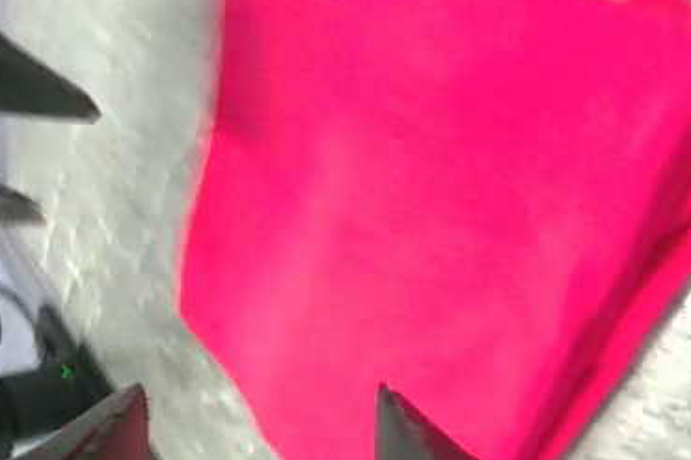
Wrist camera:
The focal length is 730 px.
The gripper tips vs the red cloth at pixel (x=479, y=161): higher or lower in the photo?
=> lower
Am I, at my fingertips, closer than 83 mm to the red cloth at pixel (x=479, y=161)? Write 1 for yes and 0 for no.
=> 0
